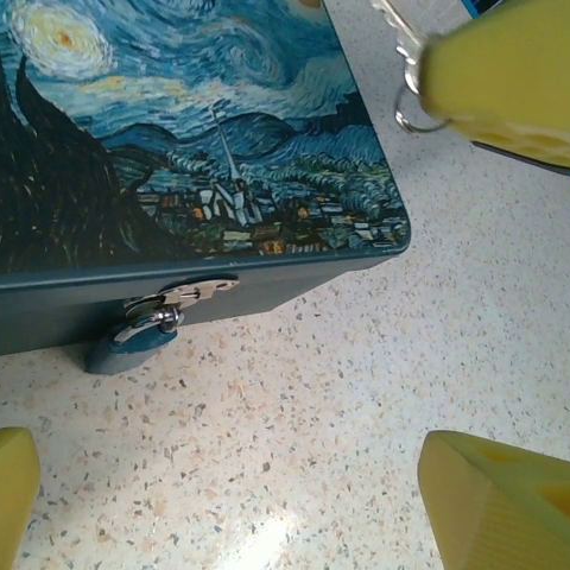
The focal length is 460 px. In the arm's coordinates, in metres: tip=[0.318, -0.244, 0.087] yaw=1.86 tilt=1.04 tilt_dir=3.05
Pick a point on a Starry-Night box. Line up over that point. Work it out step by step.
Starry-Night box: at (138, 154)
Going straight down, the gripper lands at: (104, 473)
Gap right in the image ≈ -0.026 m (measured parallel to the ground, though from here the point appears right of the landing spot)
Gap up in the image ≈ 0.064 m
Image right, in the arm's axes = (cos(yaw), sin(yaw)) = (cos(1.86), sin(1.86)) = (-0.285, 0.958)
Image up, in the arm's axes = (-sin(yaw), cos(yaw)) = (-0.958, -0.285)
Move = gap right · image right + gap up · image up = -0.026 · (-0.285, 0.958) + 0.064 · (-0.958, -0.285) = (-0.054, -0.043) m
New position = tip + move = (0.318, -0.244) + (-0.054, -0.043) = (0.264, -0.287) m
Length of the move = √((-0.054)² + (-0.043)²) = 0.069 m
Already lined up (within 0.02 m)? 0.069 ≥ 0.02, so no
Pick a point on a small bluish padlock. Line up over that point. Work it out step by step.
Small bluish padlock: at (135, 341)
Going straight down, the gripper lands at: (104, 473)
Gap right in the image ≈ -0.005 m (measured parallel to the ground, though from here the point appears right of the landing spot)
Gap up in the image ≈ 0.036 m
Image right, in the arm's axes = (cos(yaw), sin(yaw)) = (cos(1.86), sin(1.86)) = (-0.285, 0.958)
Image up, in the arm's axes = (-sin(yaw), cos(yaw)) = (-0.958, -0.285)
Move = gap right · image right + gap up · image up = -0.005 · (-0.285, 0.958) + 0.036 · (-0.958, -0.285) = (-0.033, -0.015) m
New position = tip + move = (0.318, -0.244) + (-0.033, -0.015) = (0.285, -0.259) m
Length of the move = √((-0.033)² + (-0.015)²) = 0.036 m
Already lined up (within 0.02 m)? 0.036 ≥ 0.02, so no
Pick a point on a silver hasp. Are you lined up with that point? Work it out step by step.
Silver hasp: at (188, 293)
Going straight down, the gripper lands at: (104, 473)
Gap right in the image ≈ -0.004 m
Gap up in the image ≈ 0.041 m
Image right, in the arm's axes = (cos(yaw), sin(yaw)) = (cos(1.86), sin(1.86)) = (-0.285, 0.958)
Image up, in the arm's axes = (-sin(yaw), cos(yaw)) = (-0.958, -0.285)
Move = gap right · image right + gap up · image up = -0.004 · (-0.285, 0.958) + 0.041 · (-0.958, -0.285) = (-0.038, -0.016) m
New position = tip + move = (0.318, -0.244) + (-0.038, -0.016) = (0.280, -0.260) m
Length of the move = √((-0.038)² + (-0.016)²) = 0.041 m
Lined up (within 0.02 m)? 0.041 ≥ 0.02, so no
